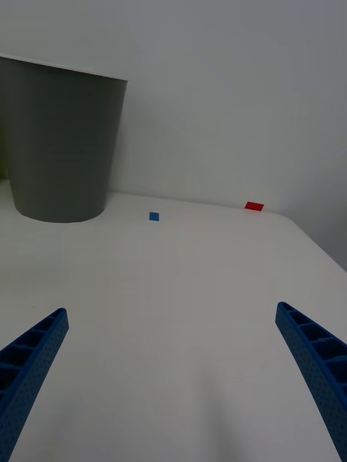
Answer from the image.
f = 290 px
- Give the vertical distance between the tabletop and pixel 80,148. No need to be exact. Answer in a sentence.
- Measured up from the tabletop, pixel 80,148 is at 5 inches.
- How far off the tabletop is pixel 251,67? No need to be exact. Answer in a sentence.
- Relative to the tabletop, the height of pixel 251,67 is 11 inches.
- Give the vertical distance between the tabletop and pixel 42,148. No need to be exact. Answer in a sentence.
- Relative to the tabletop, the height of pixel 42,148 is 5 inches.
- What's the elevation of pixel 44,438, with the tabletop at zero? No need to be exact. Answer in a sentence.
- Pixel 44,438 is 0 inches above the tabletop.
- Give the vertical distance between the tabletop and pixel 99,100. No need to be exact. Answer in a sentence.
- Measured up from the tabletop, pixel 99,100 is at 8 inches.
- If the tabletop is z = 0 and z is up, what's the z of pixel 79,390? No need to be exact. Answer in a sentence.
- Measured up from the tabletop, pixel 79,390 is at 0 inches.
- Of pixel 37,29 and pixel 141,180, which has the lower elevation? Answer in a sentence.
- The one that's lower is pixel 141,180.
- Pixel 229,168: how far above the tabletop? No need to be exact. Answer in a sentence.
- Measured up from the tabletop, pixel 229,168 is at 4 inches.
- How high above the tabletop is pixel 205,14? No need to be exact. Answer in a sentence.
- Measured up from the tabletop, pixel 205,14 is at 14 inches.
